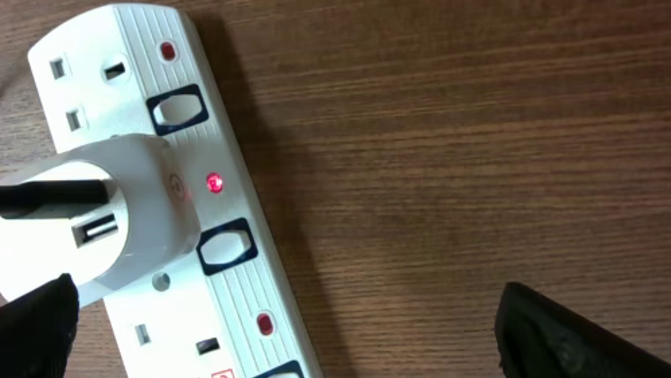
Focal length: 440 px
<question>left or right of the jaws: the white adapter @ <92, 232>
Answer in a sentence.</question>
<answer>Pretty sure it's left.</answer>
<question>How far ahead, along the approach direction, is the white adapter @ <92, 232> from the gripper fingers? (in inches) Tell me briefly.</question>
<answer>Estimated 1.4 inches.</answer>
